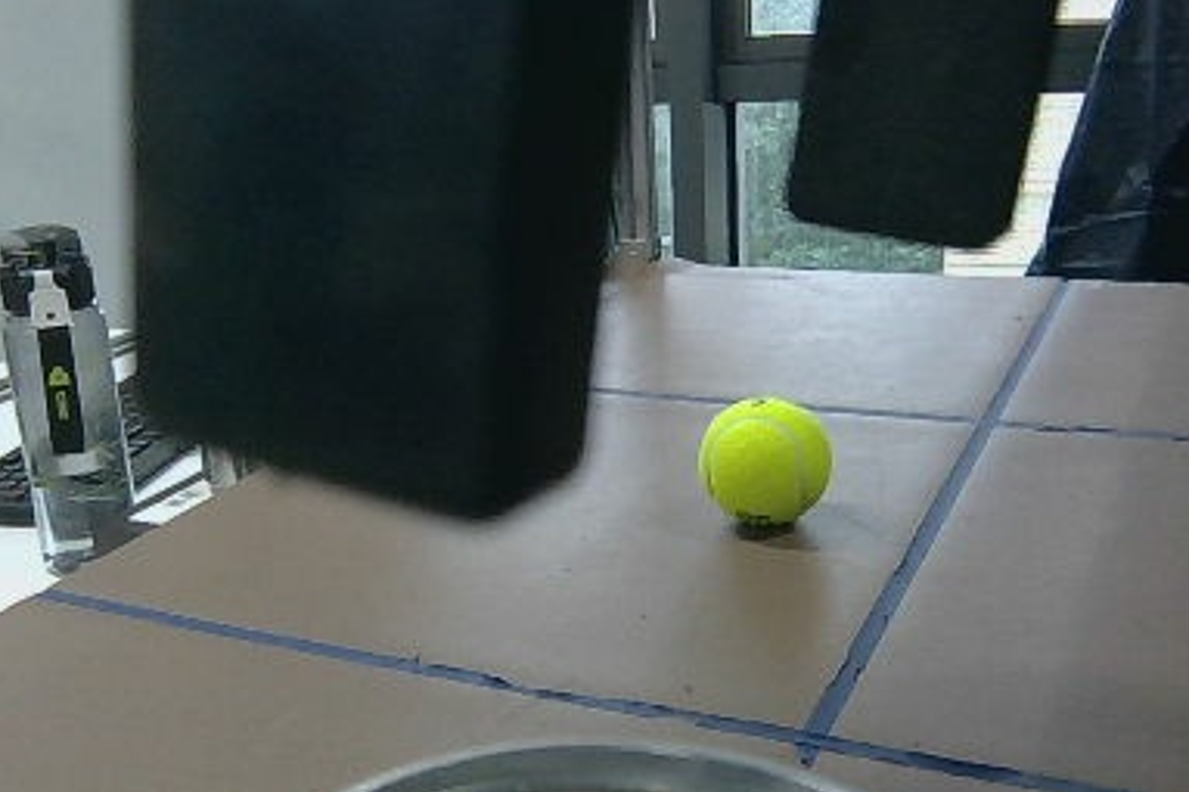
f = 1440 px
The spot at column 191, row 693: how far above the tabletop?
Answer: about 0.000 meters
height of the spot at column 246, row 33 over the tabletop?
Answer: about 0.283 meters
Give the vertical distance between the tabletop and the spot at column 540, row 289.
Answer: about 0.261 meters
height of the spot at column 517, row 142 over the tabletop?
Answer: about 0.274 meters
